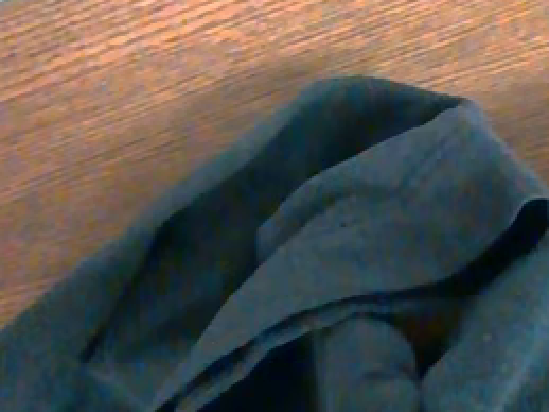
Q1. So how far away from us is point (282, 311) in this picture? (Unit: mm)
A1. 157mm.

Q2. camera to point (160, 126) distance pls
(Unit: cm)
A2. 21.0cm.

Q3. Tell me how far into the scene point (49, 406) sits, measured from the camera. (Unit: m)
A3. 0.194m.

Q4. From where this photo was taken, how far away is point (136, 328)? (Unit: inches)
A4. 7.7in.

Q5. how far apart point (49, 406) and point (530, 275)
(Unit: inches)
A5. 5.2in.

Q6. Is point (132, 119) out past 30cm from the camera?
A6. No.

